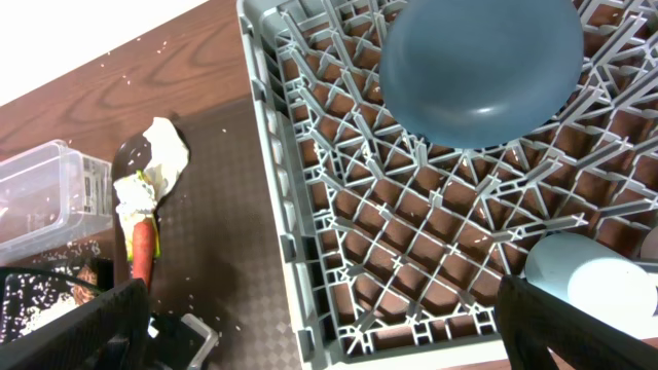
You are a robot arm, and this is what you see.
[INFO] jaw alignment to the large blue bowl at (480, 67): right 0.142m / up 0.041m
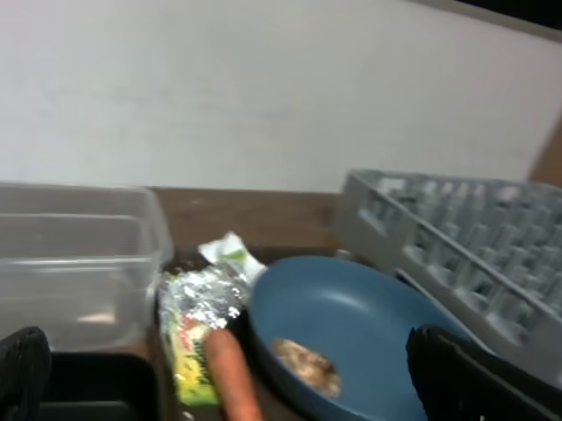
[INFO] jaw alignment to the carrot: left 0.003m / down 0.166m
